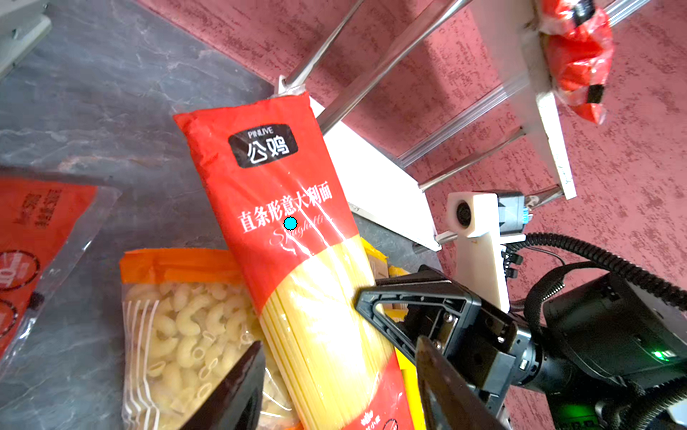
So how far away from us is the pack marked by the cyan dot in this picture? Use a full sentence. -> The z-distance from the camera to the pack marked by the cyan dot is 6.1 inches.
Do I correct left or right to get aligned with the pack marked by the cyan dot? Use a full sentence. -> Measured against the claw, the pack marked by the cyan dot lies left.
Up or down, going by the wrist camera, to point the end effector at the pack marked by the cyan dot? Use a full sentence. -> In the camera picture, the jaws need to travel toward the pack marked by the cyan dot by going up.
